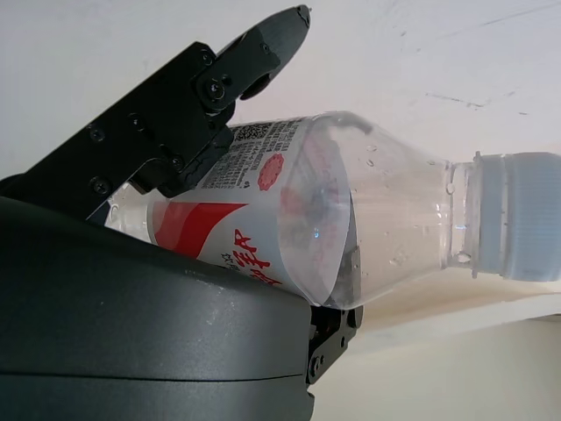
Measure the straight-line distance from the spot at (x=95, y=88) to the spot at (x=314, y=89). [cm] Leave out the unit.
17.4
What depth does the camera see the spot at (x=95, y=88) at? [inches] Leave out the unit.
9.9
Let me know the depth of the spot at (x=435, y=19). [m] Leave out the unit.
0.284
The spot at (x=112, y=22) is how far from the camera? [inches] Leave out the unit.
8.9
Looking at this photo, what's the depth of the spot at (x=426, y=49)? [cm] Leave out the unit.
30.5
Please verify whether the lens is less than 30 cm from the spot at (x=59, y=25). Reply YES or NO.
YES
